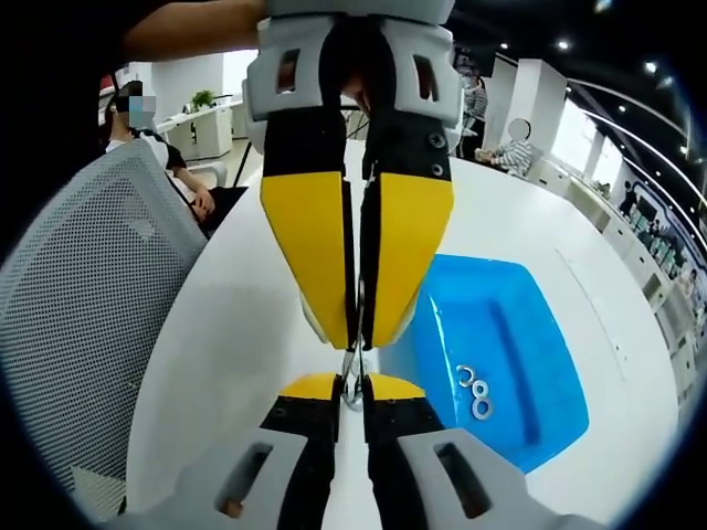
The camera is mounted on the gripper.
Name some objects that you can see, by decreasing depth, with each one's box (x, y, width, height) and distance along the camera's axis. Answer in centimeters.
- green potted plant: [191, 89, 24, 23]; 211.4 cm
- blue plastic tray: [380, 255, 209, 218]; 20.1 cm

